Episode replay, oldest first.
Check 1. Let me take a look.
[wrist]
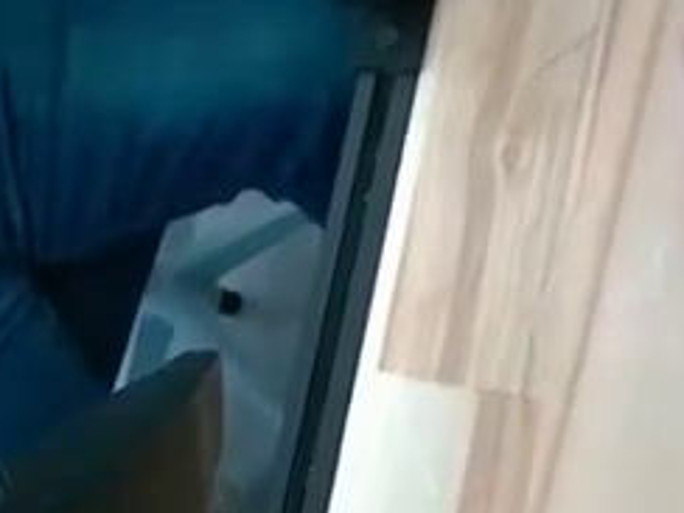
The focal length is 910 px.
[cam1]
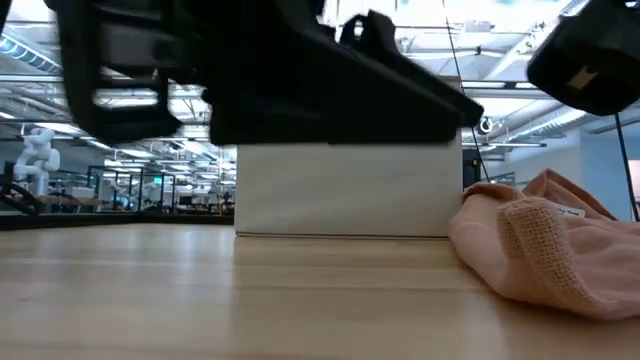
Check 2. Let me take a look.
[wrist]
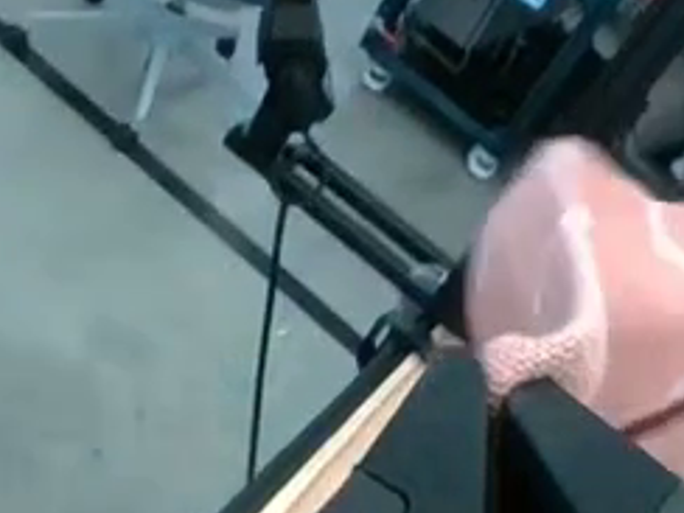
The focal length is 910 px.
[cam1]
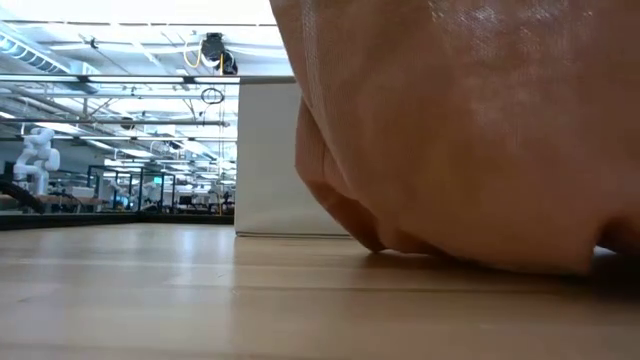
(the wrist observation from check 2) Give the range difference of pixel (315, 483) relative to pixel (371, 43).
about -2035 millimetres
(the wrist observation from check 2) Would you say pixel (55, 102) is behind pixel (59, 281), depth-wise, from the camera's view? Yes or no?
yes
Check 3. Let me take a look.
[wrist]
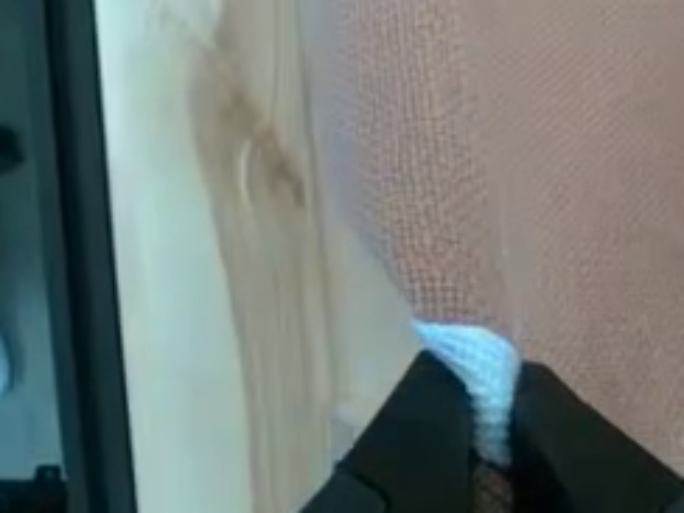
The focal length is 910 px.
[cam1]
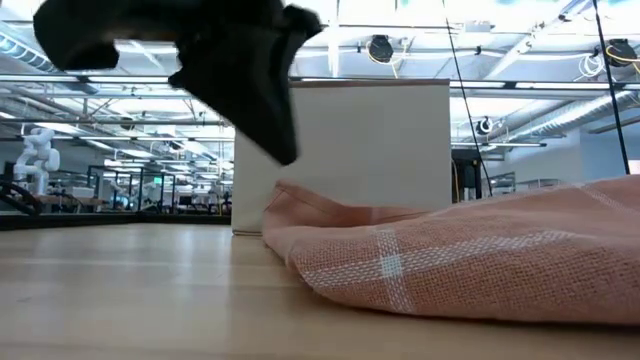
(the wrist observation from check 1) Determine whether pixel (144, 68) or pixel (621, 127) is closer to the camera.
pixel (621, 127)
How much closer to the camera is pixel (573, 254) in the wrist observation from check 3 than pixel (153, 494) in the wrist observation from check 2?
1376 millimetres
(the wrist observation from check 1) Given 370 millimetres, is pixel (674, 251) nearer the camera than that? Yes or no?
yes
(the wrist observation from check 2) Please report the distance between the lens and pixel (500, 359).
about 102 millimetres
